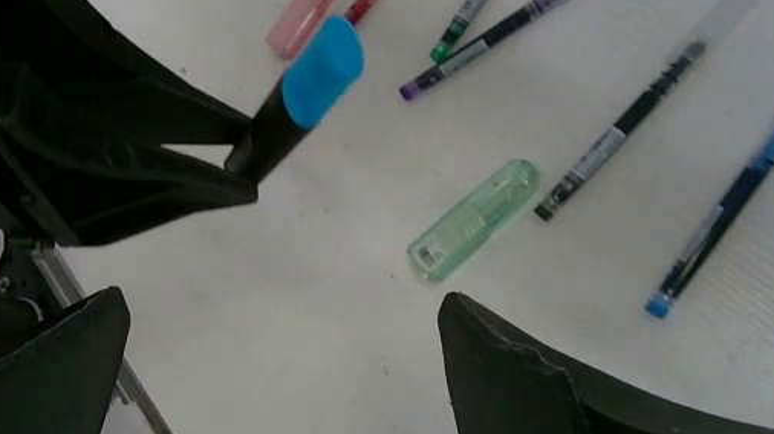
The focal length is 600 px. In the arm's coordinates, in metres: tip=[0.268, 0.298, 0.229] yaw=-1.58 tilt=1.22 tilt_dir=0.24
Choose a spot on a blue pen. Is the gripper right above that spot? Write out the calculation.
Blue pen: pixel (738, 197)
Where the gripper would land: (514, 356)
Gap right in the image: about 0.108 m
Gap up in the image: about 0.067 m
Image right, in the arm's axes = (cos(yaw), sin(yaw)) = (cos(-1.58), sin(-1.58)) = (-0.009, -1.000)
Image up, in the arm's axes = (-sin(yaw), cos(yaw)) = (1.000, -0.009)
Move = gap right * image right + gap up * image up = 0.108 * (-0.009, -1.000) + 0.067 * (1.000, -0.009) = (0.066, -0.109) m
Goal = tip + move = (0.268, 0.298) + (0.066, -0.109) = (0.334, 0.189) m
Length of the move = sqrt(0.066^2 + (-0.109)^2) = 0.127 m
Lined up (within 0.02 m)? 0.127 >= 0.02, so no
